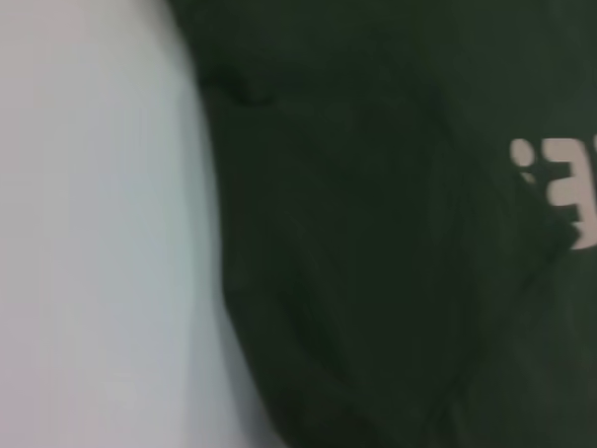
**Question:** Where along the depth axis is the worktop at (71, 232), counting from the camera?
**Answer:** ~18.6 centimeters.

**Question:** Need the farther of point (322, 1) and point (488, 30) from the camera.
**Answer:** Point (488, 30).

**Question:** From the camera's point of view, which is nearer: point (55, 197) or point (185, 77)?
**Answer:** Point (55, 197).

**Question:** Is point (529, 95) nearer to the camera than point (126, 266), or the other way round?
**Answer:** Point (126, 266).

